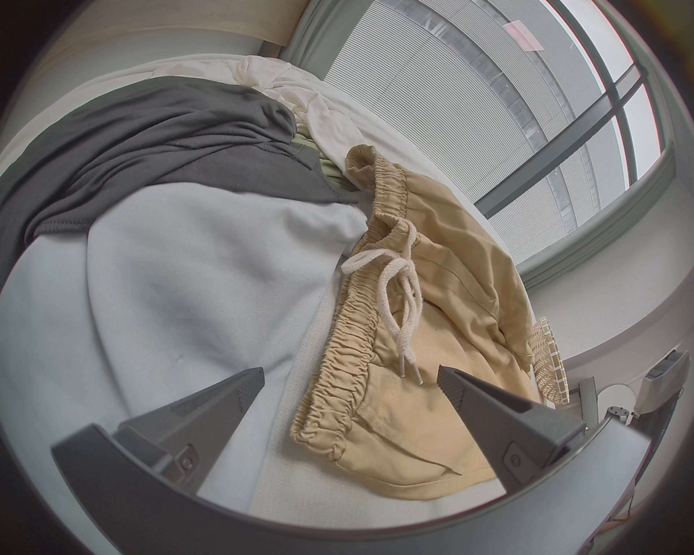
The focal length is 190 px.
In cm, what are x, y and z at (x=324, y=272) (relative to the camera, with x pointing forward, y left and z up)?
(12.2, 1.4, 0.3)

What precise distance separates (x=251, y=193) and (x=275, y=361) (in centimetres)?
9.6

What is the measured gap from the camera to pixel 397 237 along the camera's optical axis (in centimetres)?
13.7

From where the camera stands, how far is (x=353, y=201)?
0.15 m

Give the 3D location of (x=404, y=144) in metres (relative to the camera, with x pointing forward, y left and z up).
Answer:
(0.643, -0.238, 0.541)

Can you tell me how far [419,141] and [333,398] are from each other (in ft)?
4.26

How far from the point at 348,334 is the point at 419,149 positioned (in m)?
1.26

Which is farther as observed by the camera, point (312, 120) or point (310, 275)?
point (312, 120)

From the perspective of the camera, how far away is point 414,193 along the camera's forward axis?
156 millimetres

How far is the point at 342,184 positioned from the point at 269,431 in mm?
235

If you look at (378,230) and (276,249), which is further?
(378,230)

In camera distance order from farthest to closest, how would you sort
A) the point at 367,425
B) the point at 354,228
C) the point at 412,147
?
1. the point at 412,147
2. the point at 354,228
3. the point at 367,425

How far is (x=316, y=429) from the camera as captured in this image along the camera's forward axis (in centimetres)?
7.3

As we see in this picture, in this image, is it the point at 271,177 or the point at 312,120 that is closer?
the point at 271,177

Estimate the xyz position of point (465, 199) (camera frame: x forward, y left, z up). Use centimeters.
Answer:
(85.8, -64.2, 41.7)

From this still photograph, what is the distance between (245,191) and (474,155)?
4.622 feet

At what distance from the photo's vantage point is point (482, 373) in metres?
0.19

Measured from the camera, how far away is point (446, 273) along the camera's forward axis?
0.16m

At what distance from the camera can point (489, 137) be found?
2.643 feet

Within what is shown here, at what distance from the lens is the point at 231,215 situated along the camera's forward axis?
3.22 inches

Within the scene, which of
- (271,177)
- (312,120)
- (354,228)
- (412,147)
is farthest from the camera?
(412,147)

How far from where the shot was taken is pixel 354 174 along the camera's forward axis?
202 millimetres
